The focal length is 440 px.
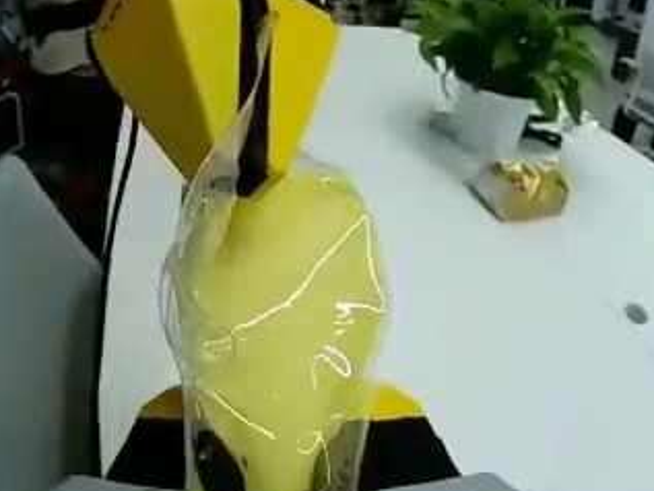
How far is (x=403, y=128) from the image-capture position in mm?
852

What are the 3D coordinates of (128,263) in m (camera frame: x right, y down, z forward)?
(-0.226, 0.025, 0.466)

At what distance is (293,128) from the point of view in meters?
0.077

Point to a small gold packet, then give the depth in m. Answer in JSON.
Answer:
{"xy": [525, 186], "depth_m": 0.582}

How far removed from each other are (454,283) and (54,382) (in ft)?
1.409

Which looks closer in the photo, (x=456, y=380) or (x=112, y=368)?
(x=112, y=368)

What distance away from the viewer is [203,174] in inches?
2.60

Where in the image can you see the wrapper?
[277, 316]

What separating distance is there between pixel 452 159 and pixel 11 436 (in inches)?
29.67

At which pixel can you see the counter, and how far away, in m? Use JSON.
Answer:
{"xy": [591, 378], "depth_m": 0.386}

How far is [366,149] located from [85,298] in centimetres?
52.8

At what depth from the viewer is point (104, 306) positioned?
416 mm

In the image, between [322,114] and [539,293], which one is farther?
[322,114]

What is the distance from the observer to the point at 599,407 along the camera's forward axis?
1.168 feet

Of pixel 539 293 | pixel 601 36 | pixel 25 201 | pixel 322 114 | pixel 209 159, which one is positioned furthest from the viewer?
pixel 601 36

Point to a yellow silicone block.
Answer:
(277, 378)

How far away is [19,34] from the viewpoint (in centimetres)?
89.9

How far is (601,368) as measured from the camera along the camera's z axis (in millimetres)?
395

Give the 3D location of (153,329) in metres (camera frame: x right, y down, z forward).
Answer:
(-0.166, 0.085, 0.398)

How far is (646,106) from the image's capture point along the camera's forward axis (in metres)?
2.520
